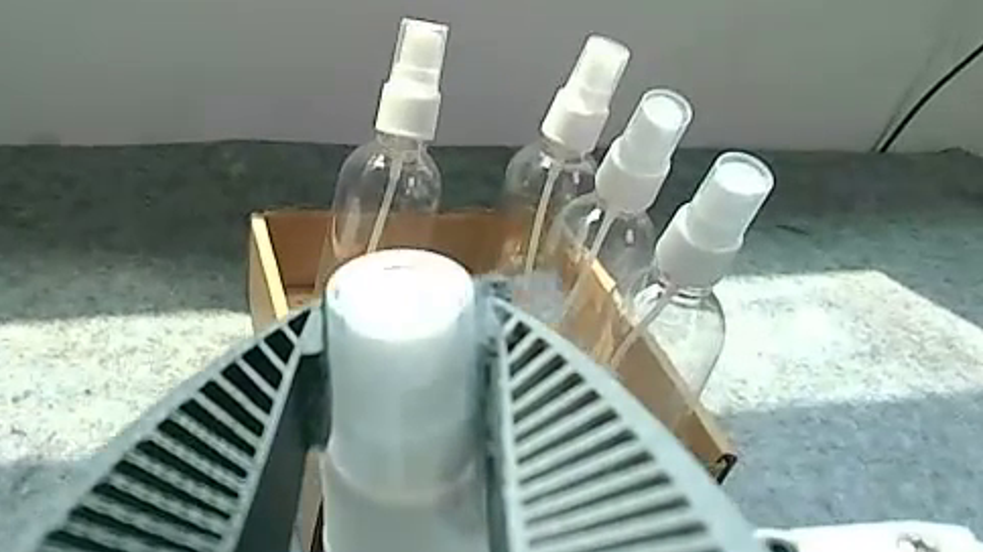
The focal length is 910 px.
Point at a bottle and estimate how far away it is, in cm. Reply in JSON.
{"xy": [388, 183], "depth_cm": 35.0}
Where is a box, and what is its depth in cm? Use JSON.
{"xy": [283, 238], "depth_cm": 41.2}
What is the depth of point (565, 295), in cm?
36.3
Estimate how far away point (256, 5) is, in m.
0.485
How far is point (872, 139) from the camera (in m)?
0.693
